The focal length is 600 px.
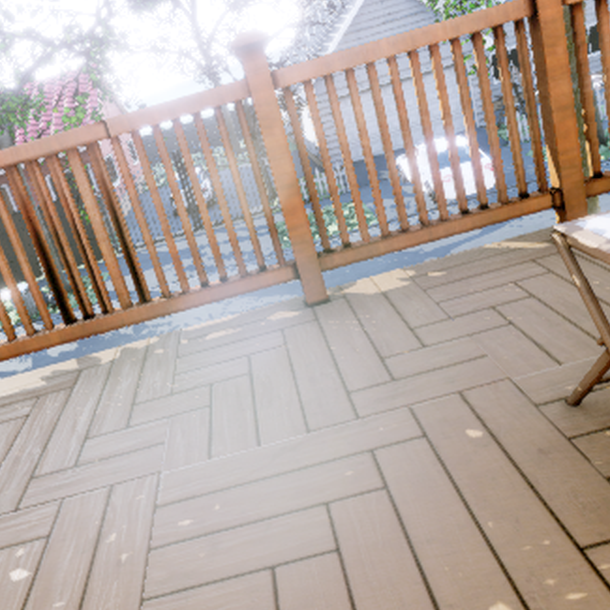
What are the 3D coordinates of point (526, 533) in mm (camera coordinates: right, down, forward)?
(418, 433, 1273)

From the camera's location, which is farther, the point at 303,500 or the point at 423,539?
the point at 303,500

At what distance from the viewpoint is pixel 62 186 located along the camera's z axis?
2.22 metres

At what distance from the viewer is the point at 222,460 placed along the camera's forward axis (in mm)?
1696

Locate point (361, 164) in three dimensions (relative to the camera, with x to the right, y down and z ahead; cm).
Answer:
(195, -523, 2181)

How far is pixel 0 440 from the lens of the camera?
2087 mm

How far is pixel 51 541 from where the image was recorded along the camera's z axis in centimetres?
154

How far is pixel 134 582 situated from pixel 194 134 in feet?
139

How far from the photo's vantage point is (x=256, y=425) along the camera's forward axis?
5.96ft

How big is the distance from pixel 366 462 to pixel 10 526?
982mm

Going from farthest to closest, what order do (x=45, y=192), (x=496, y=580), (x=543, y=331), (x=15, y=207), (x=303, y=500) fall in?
1. (x=15, y=207)
2. (x=45, y=192)
3. (x=543, y=331)
4. (x=303, y=500)
5. (x=496, y=580)

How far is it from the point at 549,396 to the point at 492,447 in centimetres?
24

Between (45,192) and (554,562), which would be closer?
(554,562)

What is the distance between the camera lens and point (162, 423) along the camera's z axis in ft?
6.38

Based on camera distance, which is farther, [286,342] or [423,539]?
[286,342]

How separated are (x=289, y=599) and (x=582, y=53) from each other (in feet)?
7.12

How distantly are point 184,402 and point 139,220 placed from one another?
2.50 feet

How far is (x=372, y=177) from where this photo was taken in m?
2.38

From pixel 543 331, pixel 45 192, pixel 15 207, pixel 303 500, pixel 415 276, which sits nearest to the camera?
pixel 303 500

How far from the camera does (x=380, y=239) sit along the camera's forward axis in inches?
97.3

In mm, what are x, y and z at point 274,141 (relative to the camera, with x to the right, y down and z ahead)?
(-124, -633, 2247)

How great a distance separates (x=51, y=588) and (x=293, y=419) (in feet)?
2.46

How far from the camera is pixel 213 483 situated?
162 centimetres
